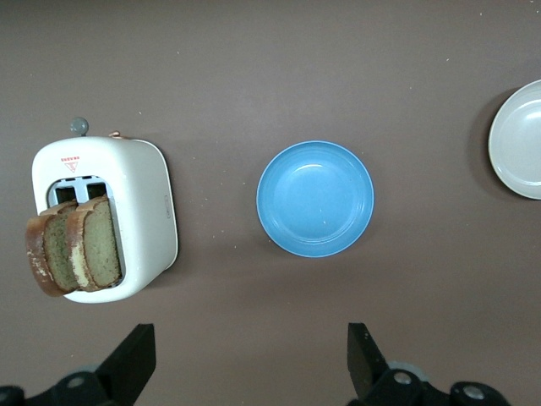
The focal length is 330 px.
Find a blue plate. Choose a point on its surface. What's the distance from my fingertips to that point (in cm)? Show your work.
Where the fingertips would meet: pixel (252, 330), depth ≈ 16.4 cm
Blue plate: pixel (314, 199), depth ≈ 57.0 cm
Ahead = object depth - fingertip depth = 57.0 - 16.4 = 40.6 cm
Right of the fingertips ≈ 8.3 cm
Down from the fingertips ≈ -7.5 cm
Distance = √(ahead² + right² + down²) = √(40.6² + 8.3² + (-7.5)²) = 42.1 cm
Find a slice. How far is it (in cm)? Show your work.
Location: (47, 253)
Edges: (50, 207), (52, 295)
Apparent size = √((52 - 50)² + (295 - 207)²) = 88 px
Physical size ≈ 10.4 cm
Distance from the camera = focal length × physical size / apparent size = 330 × 10.4 / 88 = 39.0 cm
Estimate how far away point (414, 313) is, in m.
0.604
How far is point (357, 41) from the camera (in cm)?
54.3
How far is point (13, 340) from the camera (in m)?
0.620
